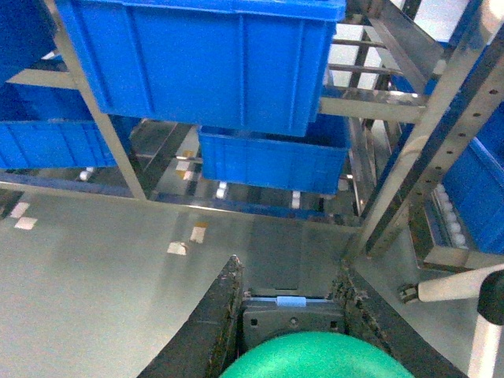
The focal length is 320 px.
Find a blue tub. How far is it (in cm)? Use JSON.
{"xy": [239, 64], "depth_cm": 38.2}
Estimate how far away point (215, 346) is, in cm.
6.4
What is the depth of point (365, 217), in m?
0.879
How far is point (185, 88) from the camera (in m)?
0.417
